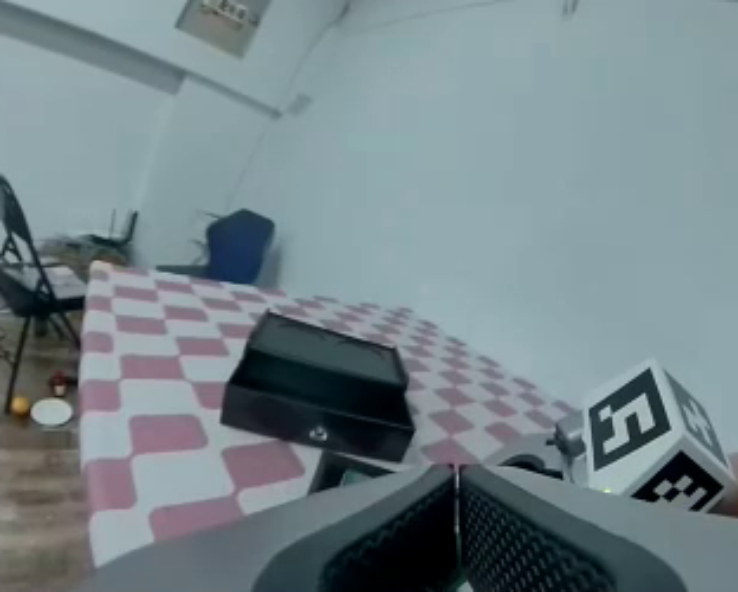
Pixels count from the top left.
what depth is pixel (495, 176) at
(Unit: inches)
44 inches

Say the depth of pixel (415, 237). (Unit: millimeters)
1356 millimeters

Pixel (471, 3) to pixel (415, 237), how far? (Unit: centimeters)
114 centimeters

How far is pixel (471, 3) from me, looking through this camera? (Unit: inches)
51 inches

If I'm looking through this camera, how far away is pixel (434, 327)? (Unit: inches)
47 inches

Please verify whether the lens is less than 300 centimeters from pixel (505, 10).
yes

